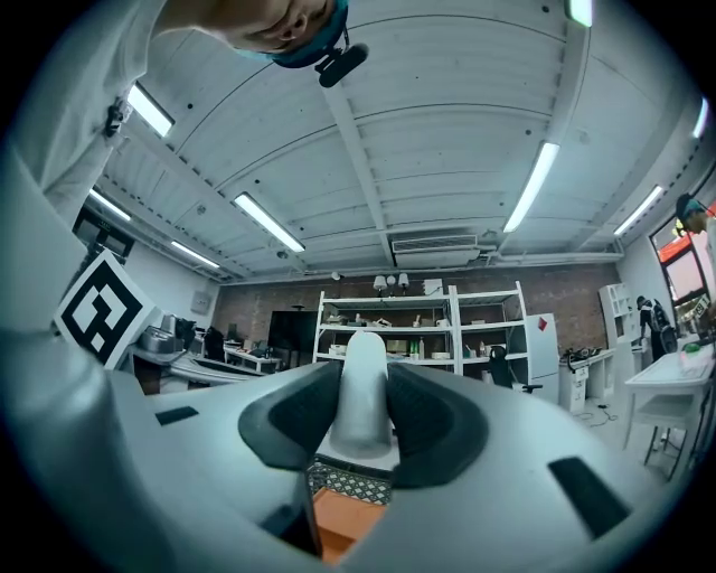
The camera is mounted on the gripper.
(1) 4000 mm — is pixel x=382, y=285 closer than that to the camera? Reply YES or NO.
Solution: YES
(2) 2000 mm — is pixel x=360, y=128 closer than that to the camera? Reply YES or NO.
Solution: YES
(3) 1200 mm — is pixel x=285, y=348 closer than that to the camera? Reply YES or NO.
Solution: NO
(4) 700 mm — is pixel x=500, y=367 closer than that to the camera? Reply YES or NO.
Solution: NO
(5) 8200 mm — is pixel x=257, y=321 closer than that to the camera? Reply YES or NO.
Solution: YES
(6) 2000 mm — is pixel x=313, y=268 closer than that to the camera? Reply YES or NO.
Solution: NO
